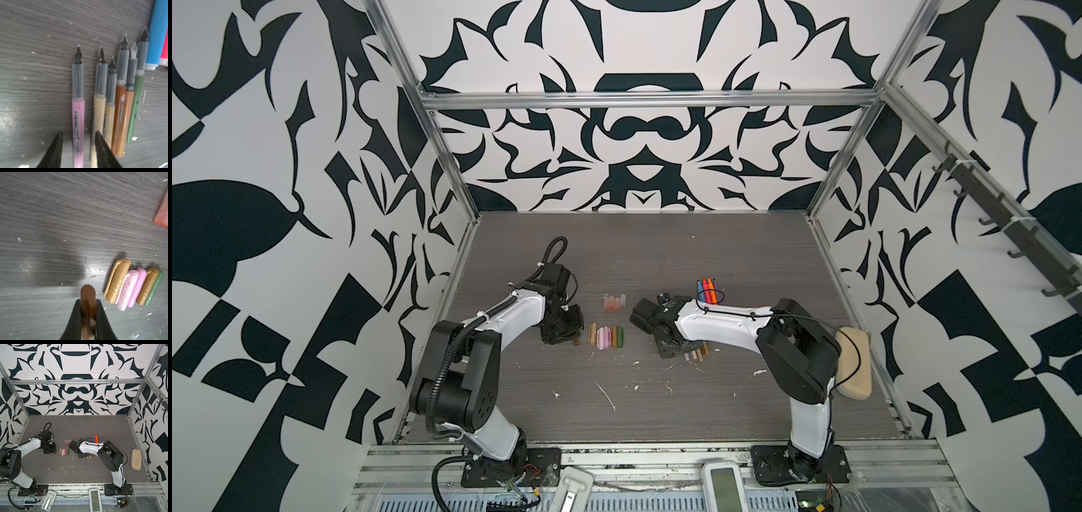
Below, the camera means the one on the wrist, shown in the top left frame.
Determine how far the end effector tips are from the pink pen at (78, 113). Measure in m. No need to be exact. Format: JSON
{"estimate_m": 0.02}
